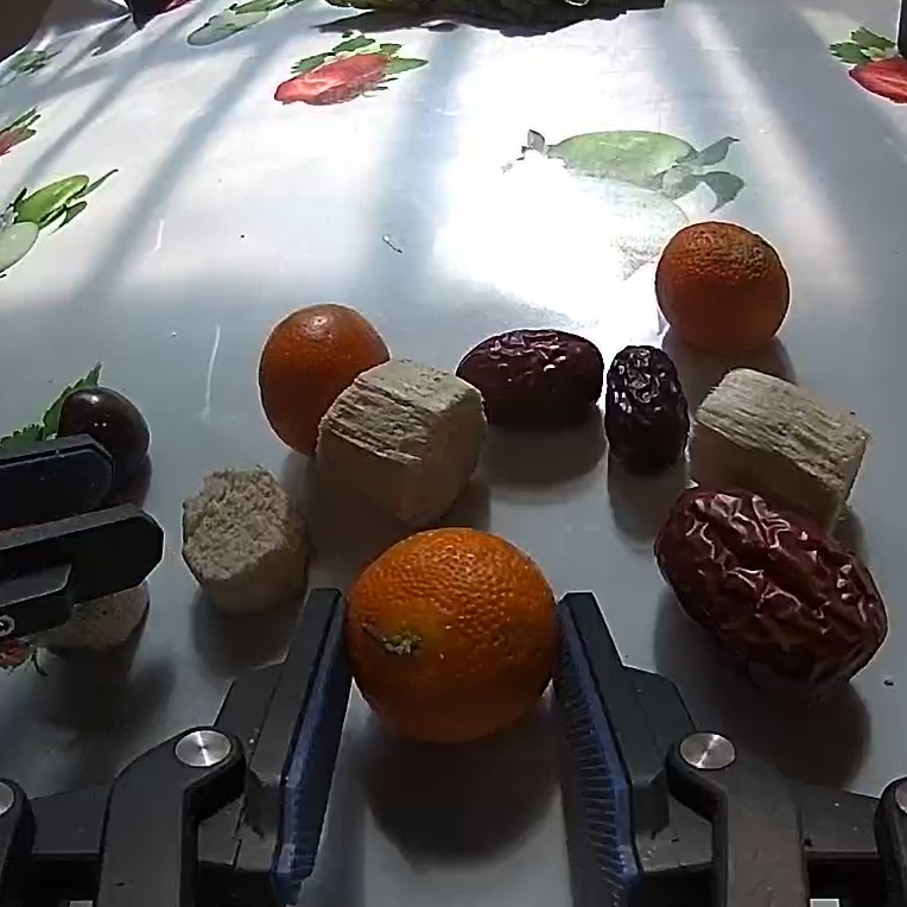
Operator: Taking the orange at (452, 636) as the starting point, is the beige chunk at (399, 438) up or down in the frame?
Robot: up
Operator: is the beige chunk more than 1.3 cm across
Robot: yes
Operator: To reach the orange at (452, 636), which vertical direction in the picture must the dark round fruit at (109, 417) travel?
Robot: down
Operator: In relation to the dark round fruit at (109, 417), is the beige chunk right or left in the image?
Robot: right
